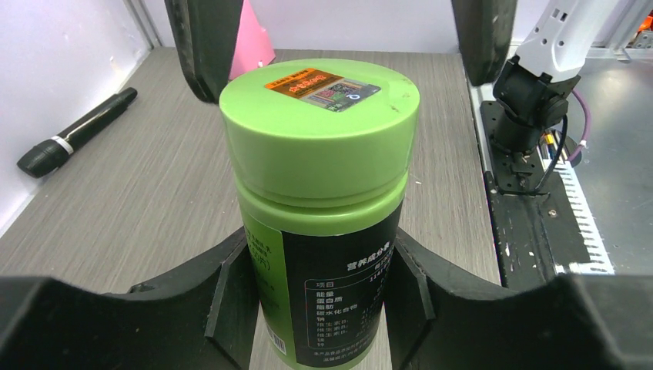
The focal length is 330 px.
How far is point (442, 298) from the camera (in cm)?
6.7
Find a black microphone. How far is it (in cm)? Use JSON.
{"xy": [46, 157], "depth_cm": 54.0}
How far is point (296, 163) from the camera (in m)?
0.07
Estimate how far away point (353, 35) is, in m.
0.73
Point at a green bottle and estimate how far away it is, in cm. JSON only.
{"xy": [320, 113], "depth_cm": 7.0}
